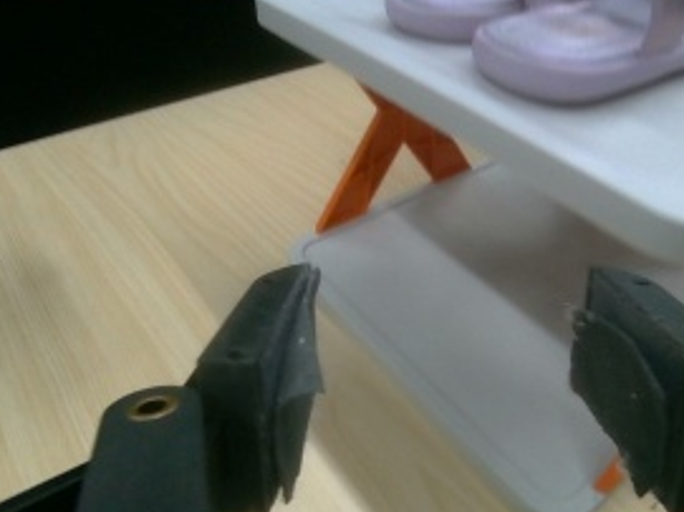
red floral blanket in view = no
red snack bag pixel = not in the image
